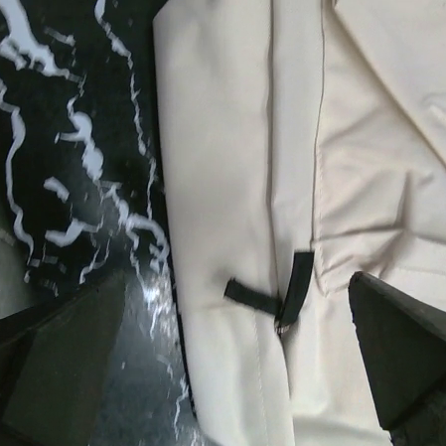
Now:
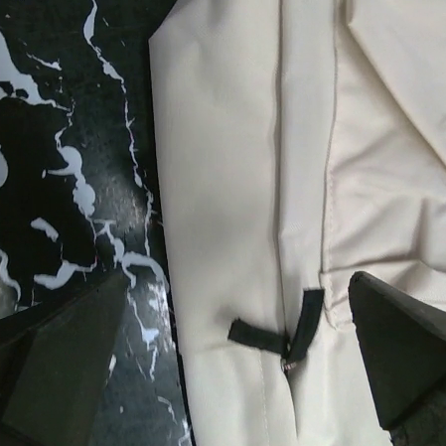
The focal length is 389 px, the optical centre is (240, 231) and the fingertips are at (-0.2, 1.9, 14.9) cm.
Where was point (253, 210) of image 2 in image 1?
[247, 178]
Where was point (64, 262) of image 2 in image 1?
[73, 221]
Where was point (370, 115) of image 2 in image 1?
[355, 93]
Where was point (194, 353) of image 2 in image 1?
[192, 311]
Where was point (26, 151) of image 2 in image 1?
[41, 117]
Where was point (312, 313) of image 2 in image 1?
[302, 274]
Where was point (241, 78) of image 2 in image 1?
[236, 56]
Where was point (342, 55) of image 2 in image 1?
[329, 36]
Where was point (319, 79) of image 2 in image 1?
[308, 59]
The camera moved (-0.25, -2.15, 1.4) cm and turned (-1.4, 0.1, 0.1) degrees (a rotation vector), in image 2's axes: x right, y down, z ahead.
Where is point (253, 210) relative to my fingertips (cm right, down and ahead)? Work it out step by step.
Match in image 1: (247, 178)
Lens distortion: small
Corrected for the turn = (247, 178) rotated by (1.4, -0.1, -0.1) degrees = (246, 168)
Shift in y = 168 - 210 = -42 px
Pixels from centre = 168 - 231 = -63 px
Depth = (focal length × move down - pixels from centre × move ahead) / shift = (389 × (-2.15) - (-63) × 1.4) / (-42) = (-836.35 - (-88.2)) / (-42) = -748.15 / (-42) = 17.8 cm
Right of the camera = (x - centre x) × depth / focal length = (253 - 240) × 17.8 / 389 = 0.6 cm
Down from the camera = (y - centre y) × depth / focal length = (210 - 231) × 17.8 / 389 = -1.0 cm
From the fingertips = (right, down, depth) - fingertips = (0.6, -1.0, 17.8) - (-0.2, 1.9, 14.9) = (0.8, -2.9, 2.9) cm
Between the fingers? no
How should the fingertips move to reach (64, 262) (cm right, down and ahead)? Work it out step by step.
Match in image 1: (73, 221)
Lens distortion: small
Corrected for the turn = (73, 221) rotated by (1.4, -0.1, -0.1) degrees = (72, 212)
Shift in y = 212 - 262 = -50 px
Pixels from centre = 212 - 231 = -19 px
Depth = (focal length × move down - pixels from centre × move ahead) / shift = (389 × (-2.15) - (-19) × 1.4) / (-50) = (-836.35 - (-26.6)) / (-50) = -809.75 / (-50) = 16.2 cm
Right of the camera = (x - centre x) × depth / focal length = (64 - 240) × 16.2 / 389 = -7.3 cm
Down from the camera = (y - centre y) × depth / focal length = (262 - 231) × 16.2 / 389 = 1.3 cm
From the fingertips = (right, down, depth) - fingertips = (-7.3, 1.3, 16.2) - (-0.2, 1.9, 14.9) = (-7.1, -0.6, 1.3) cm
Between the fingers? no
